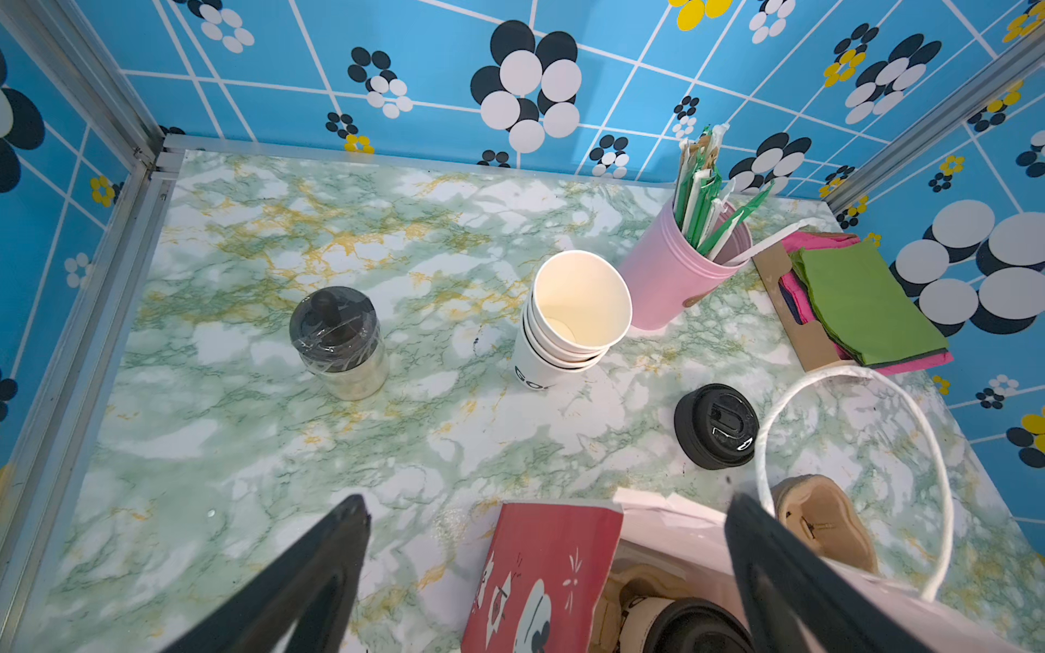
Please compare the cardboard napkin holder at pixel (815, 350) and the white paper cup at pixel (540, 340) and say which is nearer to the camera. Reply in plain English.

Checking the cardboard napkin holder at pixel (815, 350) against the white paper cup at pixel (540, 340), the one with less depth is the white paper cup.

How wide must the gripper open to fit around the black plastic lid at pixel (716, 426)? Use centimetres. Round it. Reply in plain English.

The breadth of the black plastic lid at pixel (716, 426) is about 9 cm.

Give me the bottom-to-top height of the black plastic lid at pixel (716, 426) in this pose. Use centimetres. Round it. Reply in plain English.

The black plastic lid at pixel (716, 426) rises 5 cm from the work surface.

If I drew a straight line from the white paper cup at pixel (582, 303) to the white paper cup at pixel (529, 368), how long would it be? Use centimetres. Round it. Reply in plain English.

The direct distance between the white paper cup at pixel (582, 303) and the white paper cup at pixel (529, 368) works out to 8 cm.

